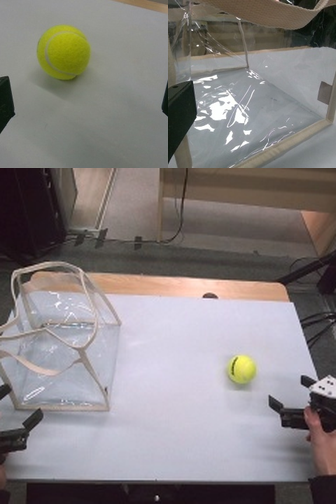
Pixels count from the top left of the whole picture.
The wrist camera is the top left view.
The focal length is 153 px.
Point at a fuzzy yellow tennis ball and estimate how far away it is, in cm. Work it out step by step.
Pixel: (64, 52)
Endpoints: (41, 37), (86, 67)
Apparent size = √((86 - 41)² + (67 - 37)²) = 54 px
Real size ≈ 6.1 cm
Depth = focal length · real size / apparent size = 153 · 6.1 / 54 = 17.3 cm
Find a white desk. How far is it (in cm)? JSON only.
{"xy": [138, 45], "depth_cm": 25.0}
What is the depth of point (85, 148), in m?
0.144
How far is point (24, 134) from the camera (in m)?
0.154
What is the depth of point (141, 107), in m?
0.172
